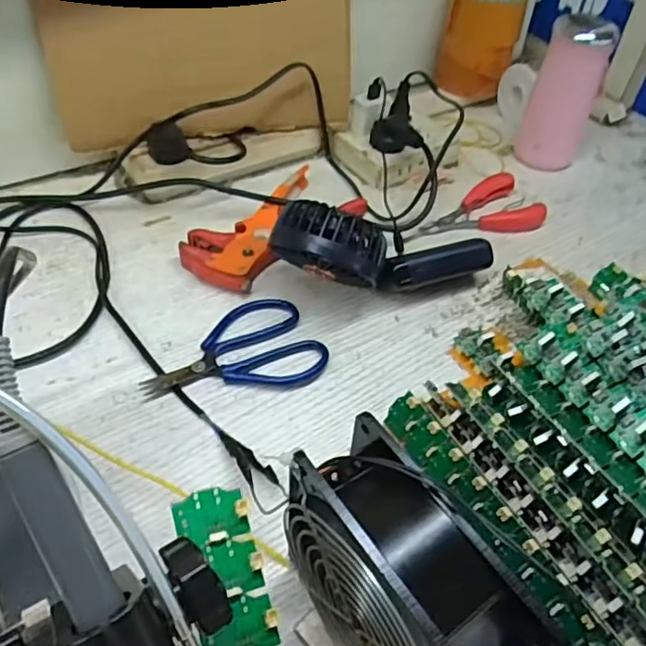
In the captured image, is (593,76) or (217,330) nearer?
(217,330)

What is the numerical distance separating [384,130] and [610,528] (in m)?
0.396

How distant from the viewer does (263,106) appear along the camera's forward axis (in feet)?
1.822

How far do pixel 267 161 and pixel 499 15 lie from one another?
0.971 ft

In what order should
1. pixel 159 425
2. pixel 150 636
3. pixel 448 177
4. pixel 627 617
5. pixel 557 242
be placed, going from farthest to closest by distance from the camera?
pixel 448 177 > pixel 557 242 > pixel 159 425 > pixel 627 617 > pixel 150 636

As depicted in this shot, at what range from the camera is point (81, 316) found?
457 mm

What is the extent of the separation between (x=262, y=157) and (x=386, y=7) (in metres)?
0.264

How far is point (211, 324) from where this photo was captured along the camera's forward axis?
1.505ft

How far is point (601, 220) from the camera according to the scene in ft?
1.887

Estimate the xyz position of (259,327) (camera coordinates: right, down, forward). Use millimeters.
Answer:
(-47, 4, 456)

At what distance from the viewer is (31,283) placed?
476mm

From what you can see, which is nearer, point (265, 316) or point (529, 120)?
point (265, 316)

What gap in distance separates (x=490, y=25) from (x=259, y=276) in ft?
1.274

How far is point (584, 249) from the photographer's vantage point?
1.791 feet

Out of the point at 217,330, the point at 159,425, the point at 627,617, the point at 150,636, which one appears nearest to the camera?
the point at 150,636

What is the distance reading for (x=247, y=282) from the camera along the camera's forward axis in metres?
0.476

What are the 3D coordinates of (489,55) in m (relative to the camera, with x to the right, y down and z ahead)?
(0.181, -0.290, 0.659)

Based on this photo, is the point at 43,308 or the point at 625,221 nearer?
the point at 43,308

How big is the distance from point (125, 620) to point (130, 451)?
0.722 feet

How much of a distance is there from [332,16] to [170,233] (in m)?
0.241

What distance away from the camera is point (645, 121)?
0.709 metres

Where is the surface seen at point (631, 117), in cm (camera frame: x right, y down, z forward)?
(36.8, -24.5, 71.9)

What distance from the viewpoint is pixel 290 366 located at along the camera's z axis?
434 mm
